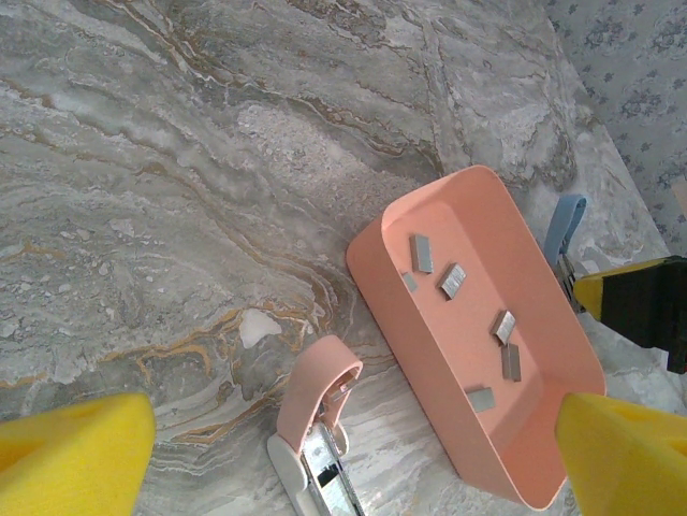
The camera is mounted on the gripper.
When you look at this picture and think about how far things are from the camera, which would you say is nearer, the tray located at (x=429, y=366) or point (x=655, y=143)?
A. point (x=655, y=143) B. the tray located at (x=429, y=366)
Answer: B.
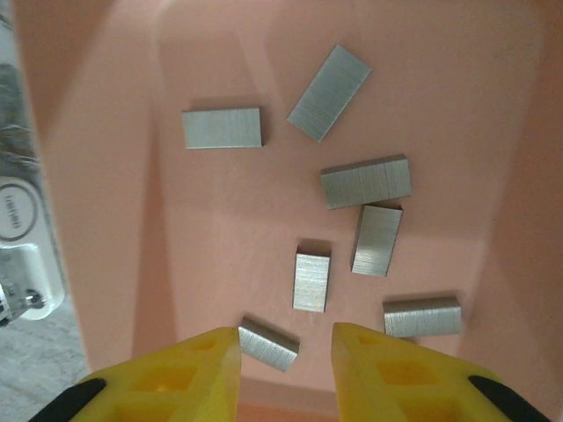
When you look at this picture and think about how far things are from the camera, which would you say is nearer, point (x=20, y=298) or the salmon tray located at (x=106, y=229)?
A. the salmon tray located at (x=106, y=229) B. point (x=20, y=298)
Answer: A.
